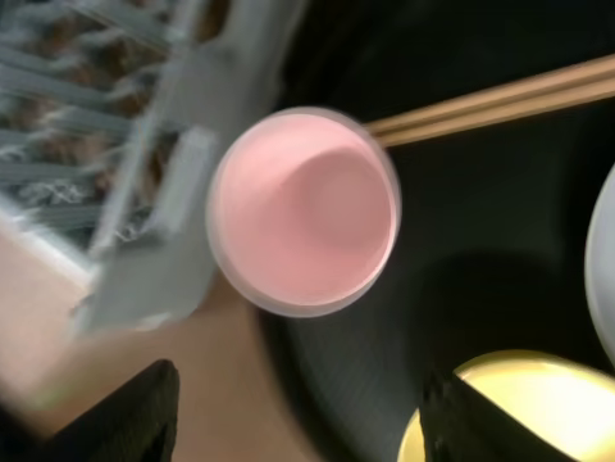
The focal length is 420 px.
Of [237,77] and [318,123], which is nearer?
[318,123]

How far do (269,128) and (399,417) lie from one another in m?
0.18

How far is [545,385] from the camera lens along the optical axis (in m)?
0.20

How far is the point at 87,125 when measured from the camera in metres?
0.29

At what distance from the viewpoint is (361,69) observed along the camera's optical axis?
0.769 ft

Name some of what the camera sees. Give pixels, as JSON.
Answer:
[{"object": "pink cup", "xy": [303, 211]}]

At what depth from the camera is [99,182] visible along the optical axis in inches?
11.28

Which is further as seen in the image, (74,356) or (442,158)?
(74,356)

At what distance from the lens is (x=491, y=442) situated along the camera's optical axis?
62mm

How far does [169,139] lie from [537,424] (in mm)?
233

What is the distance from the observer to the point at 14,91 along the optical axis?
0.30 m

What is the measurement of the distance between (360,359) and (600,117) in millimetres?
178

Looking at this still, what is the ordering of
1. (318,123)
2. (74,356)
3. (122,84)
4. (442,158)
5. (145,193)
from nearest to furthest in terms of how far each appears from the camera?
(318,123), (145,193), (442,158), (122,84), (74,356)

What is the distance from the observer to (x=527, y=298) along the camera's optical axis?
0.22m

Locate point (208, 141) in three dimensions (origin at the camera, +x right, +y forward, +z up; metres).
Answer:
(-0.049, 0.202, 0.044)

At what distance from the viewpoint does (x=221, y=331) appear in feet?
0.92

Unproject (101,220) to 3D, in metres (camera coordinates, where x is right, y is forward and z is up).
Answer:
(-0.145, 0.287, 0.008)

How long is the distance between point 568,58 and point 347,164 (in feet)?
0.39
